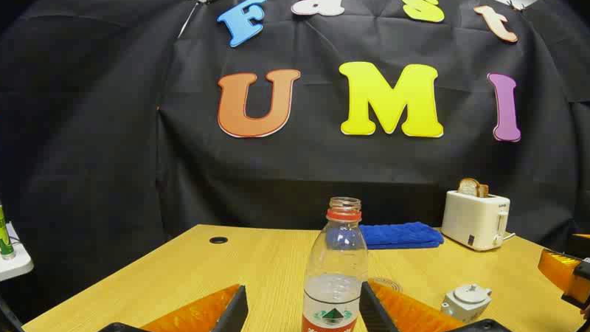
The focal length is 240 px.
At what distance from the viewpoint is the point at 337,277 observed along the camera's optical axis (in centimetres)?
17.8

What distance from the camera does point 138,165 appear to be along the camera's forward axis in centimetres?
67.4

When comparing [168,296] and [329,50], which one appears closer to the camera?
[168,296]

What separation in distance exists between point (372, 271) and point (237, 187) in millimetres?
520

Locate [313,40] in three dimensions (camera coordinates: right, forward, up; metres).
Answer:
(0.062, 0.759, 0.536)

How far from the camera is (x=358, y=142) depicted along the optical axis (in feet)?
2.313

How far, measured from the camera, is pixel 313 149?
724 millimetres

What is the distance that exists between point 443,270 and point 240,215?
0.634m

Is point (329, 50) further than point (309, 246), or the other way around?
point (329, 50)

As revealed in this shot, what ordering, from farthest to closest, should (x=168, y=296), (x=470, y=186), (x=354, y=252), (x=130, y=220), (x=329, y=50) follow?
(x=329, y=50), (x=130, y=220), (x=470, y=186), (x=168, y=296), (x=354, y=252)

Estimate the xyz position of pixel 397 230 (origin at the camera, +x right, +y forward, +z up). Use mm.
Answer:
(302, 617, -212)

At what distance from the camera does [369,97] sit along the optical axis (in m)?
0.701

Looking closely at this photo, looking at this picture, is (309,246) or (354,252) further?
(309,246)

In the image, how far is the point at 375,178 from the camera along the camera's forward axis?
26.95 inches

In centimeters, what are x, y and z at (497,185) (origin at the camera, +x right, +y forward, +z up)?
(70.8, 58.9, -5.4)

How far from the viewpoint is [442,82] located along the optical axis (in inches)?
25.32

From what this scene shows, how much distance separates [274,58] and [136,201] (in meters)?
0.747

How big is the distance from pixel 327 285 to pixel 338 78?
2.377ft

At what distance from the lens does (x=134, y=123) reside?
0.658 m

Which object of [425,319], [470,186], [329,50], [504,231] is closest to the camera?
[425,319]

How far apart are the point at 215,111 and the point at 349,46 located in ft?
1.785

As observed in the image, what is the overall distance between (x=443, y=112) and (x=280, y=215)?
673 millimetres

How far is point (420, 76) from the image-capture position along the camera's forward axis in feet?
2.182
